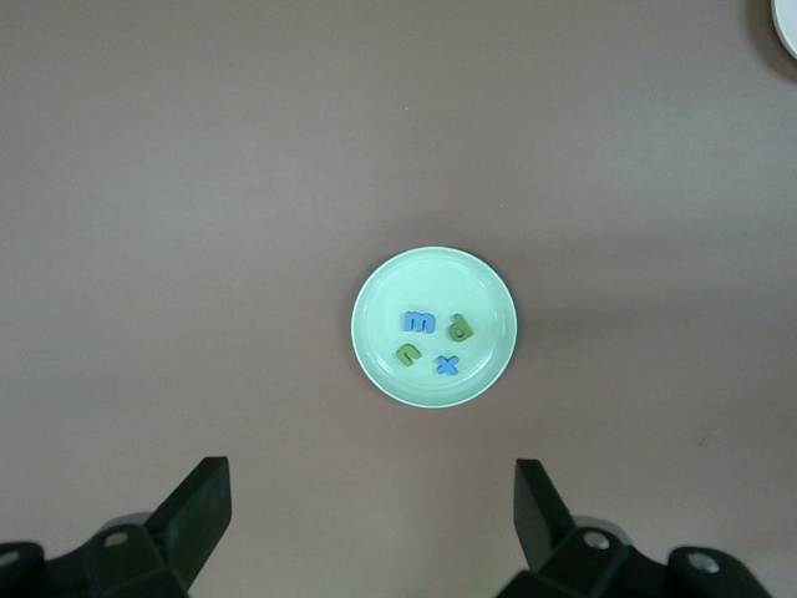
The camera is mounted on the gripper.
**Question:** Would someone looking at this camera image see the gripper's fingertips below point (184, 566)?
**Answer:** No.

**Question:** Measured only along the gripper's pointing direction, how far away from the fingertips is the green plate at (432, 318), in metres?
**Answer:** Close to 0.441 m.

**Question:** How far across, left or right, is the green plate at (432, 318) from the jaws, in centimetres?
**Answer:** Roughly 4.7 cm right.

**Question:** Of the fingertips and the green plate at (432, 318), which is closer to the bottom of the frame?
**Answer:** The fingertips are nearer the bottom of the frame than the green plate at (432, 318).

